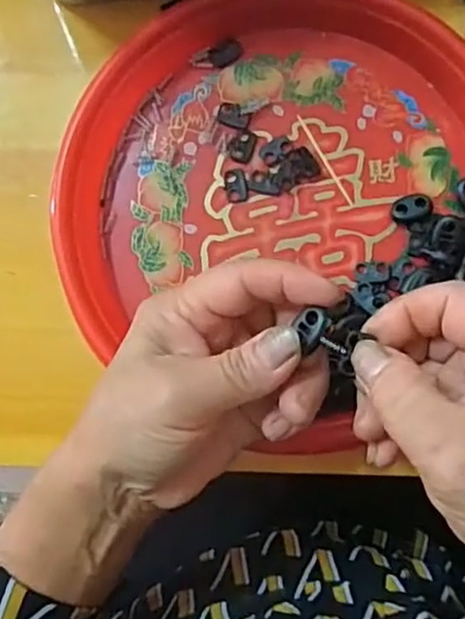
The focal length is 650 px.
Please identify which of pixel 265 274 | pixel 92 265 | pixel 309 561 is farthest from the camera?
pixel 309 561

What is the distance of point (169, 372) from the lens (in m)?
0.25

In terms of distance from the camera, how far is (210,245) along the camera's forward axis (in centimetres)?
34.8

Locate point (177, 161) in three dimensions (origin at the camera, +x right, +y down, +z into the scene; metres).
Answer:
(-0.030, -0.081, 0.350)

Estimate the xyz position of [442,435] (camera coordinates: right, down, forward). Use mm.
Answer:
(68, 41, 214)

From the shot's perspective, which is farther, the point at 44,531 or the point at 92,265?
the point at 92,265

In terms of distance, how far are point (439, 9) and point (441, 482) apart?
262 mm

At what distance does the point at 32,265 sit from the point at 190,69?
0.463 feet

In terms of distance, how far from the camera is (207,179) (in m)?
0.35

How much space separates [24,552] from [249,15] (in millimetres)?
285

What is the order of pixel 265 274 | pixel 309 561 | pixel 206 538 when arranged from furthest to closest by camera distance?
pixel 206 538, pixel 309 561, pixel 265 274

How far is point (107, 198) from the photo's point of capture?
35.3cm

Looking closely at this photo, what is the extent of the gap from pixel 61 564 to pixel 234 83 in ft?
0.82

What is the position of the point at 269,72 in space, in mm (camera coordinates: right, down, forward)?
(21, -130, 348)

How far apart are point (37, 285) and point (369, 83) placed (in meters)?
0.22

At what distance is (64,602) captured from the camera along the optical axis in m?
0.29

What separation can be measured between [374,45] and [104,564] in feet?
0.96

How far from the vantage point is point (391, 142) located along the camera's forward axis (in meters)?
0.34

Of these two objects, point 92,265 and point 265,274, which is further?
point 92,265

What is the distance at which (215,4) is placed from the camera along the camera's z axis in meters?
0.34

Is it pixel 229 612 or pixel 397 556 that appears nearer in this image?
pixel 229 612

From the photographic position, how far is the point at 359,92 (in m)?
0.34

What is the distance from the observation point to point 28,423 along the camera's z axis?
37.4cm
